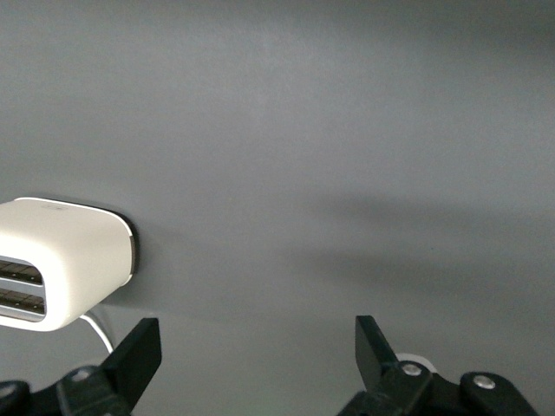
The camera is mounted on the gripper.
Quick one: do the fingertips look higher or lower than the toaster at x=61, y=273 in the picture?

lower

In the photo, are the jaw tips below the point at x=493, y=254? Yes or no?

yes

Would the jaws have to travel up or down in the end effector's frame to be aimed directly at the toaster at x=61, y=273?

down

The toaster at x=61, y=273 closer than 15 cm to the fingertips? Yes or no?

no

